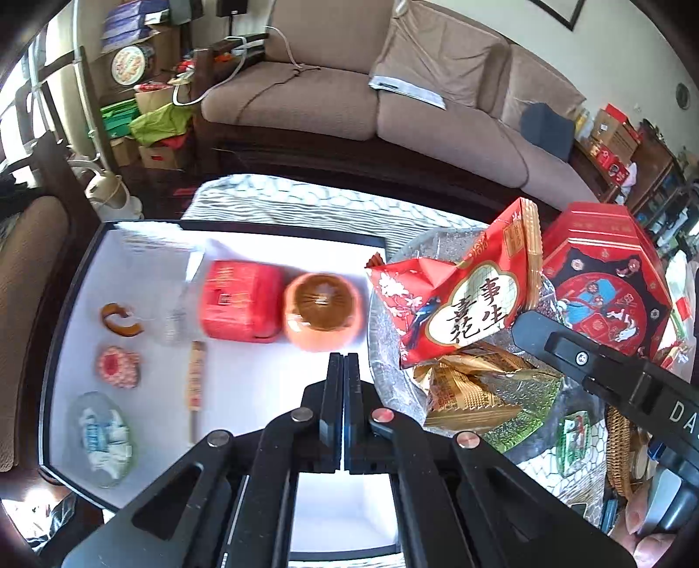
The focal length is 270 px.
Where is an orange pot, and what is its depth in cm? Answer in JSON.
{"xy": [323, 316], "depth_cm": 25.8}
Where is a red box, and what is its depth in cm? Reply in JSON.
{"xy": [241, 300], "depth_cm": 24.9}
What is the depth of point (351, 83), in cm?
76.6
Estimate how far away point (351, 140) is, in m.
0.766
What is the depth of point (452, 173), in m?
0.822
